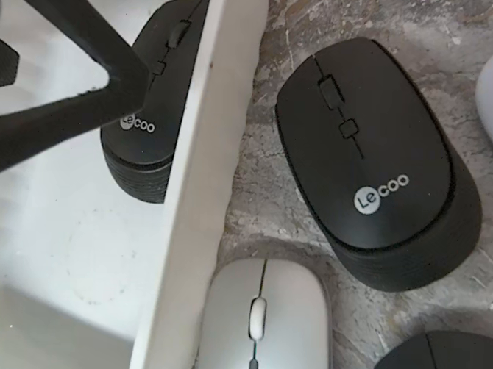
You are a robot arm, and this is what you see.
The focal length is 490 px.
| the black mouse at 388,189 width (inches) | 2.2 |
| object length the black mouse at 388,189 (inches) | 3.8 |
